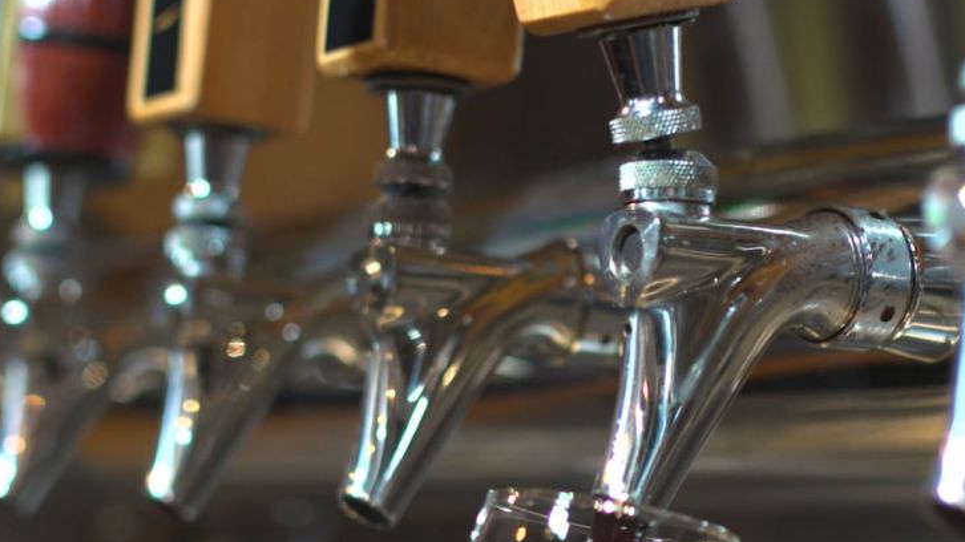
direct distance the round chrome nut at (669, 178)–the glass rim at (590, 504) - 0.090 meters
the glass rim vs pixel (222, 96) closest - The glass rim
estimated depth of the round chrome nut at (669, 178) - 0.710 meters
pixel (746, 112) → pixel (222, 96) length - 0.178 meters
pixel (21, 480) camera depth - 0.964 meters
pixel (328, 339) distance from viewpoint - 0.889 meters
spatial distance pixel (21, 480) to pixel (328, 339) - 0.140 meters
